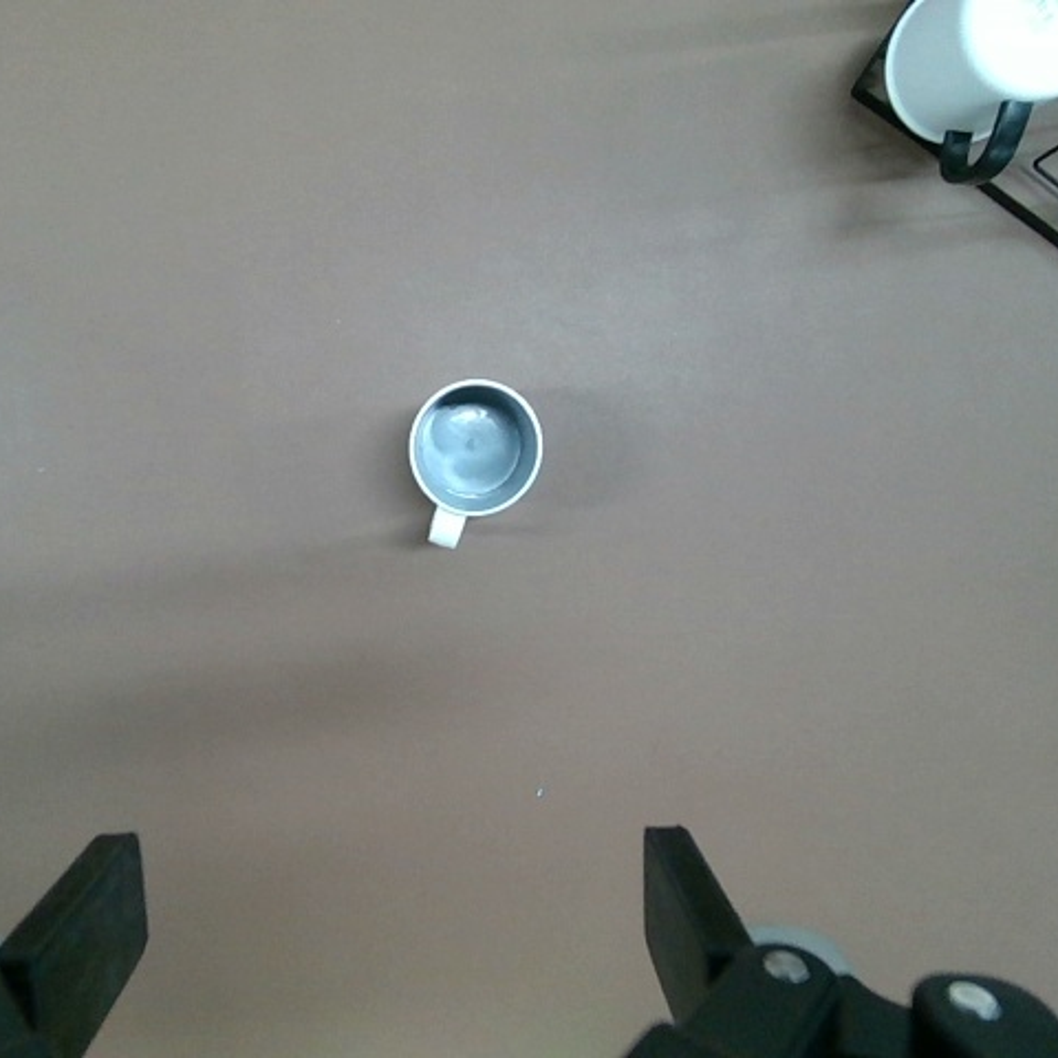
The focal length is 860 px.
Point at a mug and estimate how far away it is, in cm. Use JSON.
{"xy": [968, 65], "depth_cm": 45.4}
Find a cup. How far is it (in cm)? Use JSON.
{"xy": [474, 439], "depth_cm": 61.0}
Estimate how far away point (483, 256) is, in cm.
59.3
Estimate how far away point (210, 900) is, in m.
0.66
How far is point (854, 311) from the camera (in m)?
0.60
